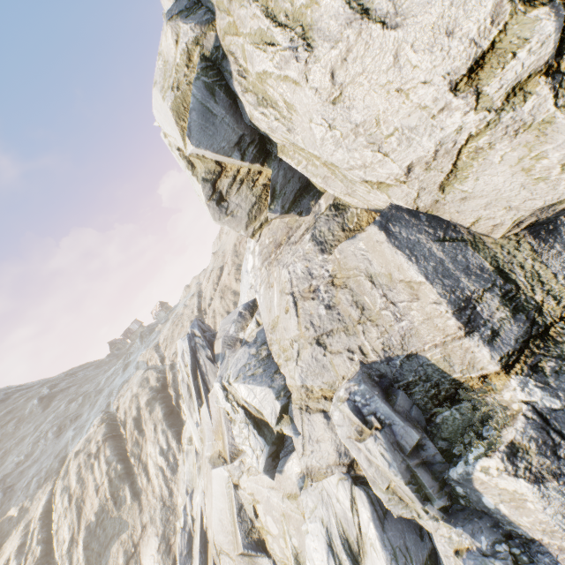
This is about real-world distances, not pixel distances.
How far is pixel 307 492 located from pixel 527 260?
1115cm

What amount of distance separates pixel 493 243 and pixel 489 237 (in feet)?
0.56

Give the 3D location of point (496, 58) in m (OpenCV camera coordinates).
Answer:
(3.85, -4.02, 5.08)

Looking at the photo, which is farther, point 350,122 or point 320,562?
point 320,562

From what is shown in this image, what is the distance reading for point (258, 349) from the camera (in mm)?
14883

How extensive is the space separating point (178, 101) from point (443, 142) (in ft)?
32.7

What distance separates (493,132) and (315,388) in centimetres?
968

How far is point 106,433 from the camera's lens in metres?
34.3

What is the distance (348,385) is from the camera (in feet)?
29.1

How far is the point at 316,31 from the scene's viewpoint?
6.74 m

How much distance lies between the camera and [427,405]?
28.0 ft

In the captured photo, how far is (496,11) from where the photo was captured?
15.3 ft

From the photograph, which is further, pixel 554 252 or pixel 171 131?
pixel 171 131

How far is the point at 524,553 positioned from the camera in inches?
265

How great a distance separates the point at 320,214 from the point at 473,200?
18.1 ft

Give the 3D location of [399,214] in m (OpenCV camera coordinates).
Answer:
(3.63, -2.12, 8.76)

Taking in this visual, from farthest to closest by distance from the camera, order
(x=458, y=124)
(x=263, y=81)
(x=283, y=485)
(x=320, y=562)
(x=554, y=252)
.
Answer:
(x=283, y=485)
(x=320, y=562)
(x=263, y=81)
(x=554, y=252)
(x=458, y=124)

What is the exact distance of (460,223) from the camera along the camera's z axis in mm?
8039

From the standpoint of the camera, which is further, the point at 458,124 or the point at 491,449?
the point at 491,449

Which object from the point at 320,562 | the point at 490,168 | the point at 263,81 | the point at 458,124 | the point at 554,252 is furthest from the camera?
the point at 320,562

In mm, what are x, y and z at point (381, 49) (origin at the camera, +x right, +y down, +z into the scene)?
(2111, -4944, 6004)

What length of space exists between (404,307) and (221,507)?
52.0ft

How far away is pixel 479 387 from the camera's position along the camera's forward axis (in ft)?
24.7
